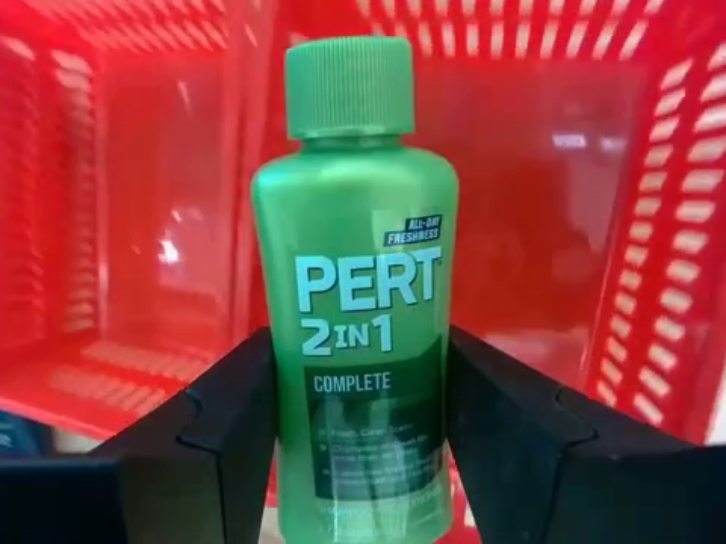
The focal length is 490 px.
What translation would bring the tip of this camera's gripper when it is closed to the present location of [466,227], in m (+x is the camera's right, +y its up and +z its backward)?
(0.034, 0.033, -0.060)

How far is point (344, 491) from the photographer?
8.6 cm

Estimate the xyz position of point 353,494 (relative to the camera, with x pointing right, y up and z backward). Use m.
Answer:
(-0.002, -0.039, -0.086)

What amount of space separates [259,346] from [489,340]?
10.4cm

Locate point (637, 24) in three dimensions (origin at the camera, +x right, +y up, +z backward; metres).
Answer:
(0.069, 0.062, -0.130)

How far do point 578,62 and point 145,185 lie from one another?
0.165 metres

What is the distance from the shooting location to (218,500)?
5.9 centimetres

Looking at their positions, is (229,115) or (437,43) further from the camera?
(229,115)

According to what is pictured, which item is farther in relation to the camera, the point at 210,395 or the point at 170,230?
the point at 170,230

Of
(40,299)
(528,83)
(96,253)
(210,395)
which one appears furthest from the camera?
(96,253)

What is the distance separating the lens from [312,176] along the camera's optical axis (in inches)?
3.07

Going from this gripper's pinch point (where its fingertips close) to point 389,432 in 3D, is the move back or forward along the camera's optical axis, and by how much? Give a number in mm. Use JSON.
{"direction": "back", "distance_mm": 24}

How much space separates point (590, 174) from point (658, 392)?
0.066 m

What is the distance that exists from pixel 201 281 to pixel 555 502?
0.168 metres

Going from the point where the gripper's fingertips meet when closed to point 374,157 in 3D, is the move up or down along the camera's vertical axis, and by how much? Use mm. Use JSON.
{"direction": "up", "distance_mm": 36}

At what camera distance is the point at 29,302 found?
0.182 m

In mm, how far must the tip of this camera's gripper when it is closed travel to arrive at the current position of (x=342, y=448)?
28

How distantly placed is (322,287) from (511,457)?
3.8 centimetres

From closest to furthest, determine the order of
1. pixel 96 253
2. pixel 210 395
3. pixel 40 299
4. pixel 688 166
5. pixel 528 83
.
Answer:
pixel 210 395
pixel 688 166
pixel 528 83
pixel 40 299
pixel 96 253

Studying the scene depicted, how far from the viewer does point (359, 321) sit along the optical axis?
8.1cm

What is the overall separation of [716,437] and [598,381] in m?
0.038

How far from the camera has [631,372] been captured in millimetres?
149

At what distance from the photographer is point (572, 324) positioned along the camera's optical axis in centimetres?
16.6

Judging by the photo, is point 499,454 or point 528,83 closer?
point 499,454

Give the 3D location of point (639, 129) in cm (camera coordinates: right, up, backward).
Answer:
(8.1, 4.2, -15.2)

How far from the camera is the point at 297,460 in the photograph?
88mm

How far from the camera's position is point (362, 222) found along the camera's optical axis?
0.078 metres
